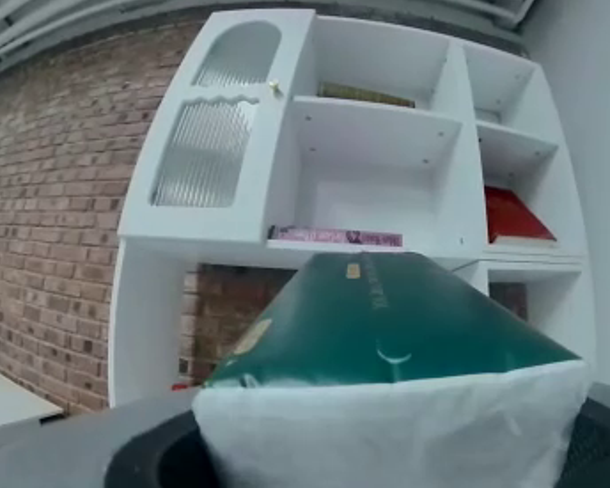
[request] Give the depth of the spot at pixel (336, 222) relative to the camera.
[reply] 72.6 centimetres
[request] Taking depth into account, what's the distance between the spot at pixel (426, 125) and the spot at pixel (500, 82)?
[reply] 42.9 centimetres
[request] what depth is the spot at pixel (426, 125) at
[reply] 53.7 centimetres
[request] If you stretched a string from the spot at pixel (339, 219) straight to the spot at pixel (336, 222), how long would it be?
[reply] 1.4 centimetres
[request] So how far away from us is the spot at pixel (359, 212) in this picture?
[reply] 72.4 centimetres
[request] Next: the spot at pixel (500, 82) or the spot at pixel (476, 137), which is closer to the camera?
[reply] the spot at pixel (476, 137)
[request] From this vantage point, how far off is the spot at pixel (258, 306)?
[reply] 77.5 centimetres
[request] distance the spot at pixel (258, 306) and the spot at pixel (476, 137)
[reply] 71.1 centimetres
